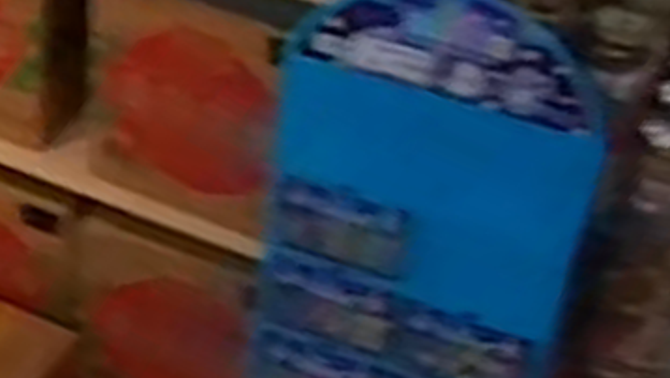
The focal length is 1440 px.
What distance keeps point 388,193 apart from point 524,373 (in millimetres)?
243

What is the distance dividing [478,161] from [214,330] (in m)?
0.438

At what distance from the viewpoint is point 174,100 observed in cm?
153.6

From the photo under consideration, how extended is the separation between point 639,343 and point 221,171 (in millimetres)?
481

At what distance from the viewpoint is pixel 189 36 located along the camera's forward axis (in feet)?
4.862

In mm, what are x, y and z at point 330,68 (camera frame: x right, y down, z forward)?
(-5, -118, 1408)

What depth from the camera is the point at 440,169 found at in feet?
4.671

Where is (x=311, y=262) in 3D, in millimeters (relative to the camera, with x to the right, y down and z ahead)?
(-25, 78, 1527)

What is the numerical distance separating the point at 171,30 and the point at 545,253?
44.6 cm

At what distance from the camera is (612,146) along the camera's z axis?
1.373 metres

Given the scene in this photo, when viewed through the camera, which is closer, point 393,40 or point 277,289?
point 393,40

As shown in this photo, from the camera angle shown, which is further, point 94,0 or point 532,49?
point 94,0

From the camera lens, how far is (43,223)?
5.591ft

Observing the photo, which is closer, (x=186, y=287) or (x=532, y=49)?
(x=532, y=49)

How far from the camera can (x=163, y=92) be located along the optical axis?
1539 millimetres

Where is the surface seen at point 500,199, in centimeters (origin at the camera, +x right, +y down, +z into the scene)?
(16.3, 1.0, 142.4)

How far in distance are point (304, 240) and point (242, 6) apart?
0.256 m

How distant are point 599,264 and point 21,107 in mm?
663

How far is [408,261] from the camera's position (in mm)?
1494

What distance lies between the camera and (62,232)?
1691 millimetres

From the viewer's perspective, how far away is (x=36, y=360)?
1705 mm
